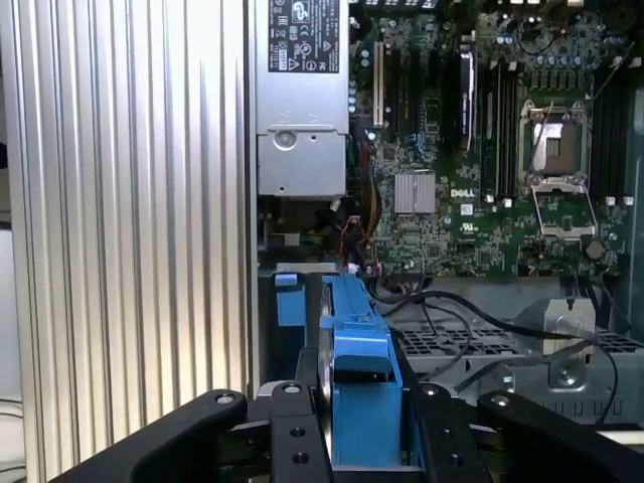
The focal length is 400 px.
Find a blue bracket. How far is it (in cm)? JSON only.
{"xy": [367, 397], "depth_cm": 11.7}
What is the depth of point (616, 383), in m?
0.341
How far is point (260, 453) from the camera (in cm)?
10.5
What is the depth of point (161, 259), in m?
0.448
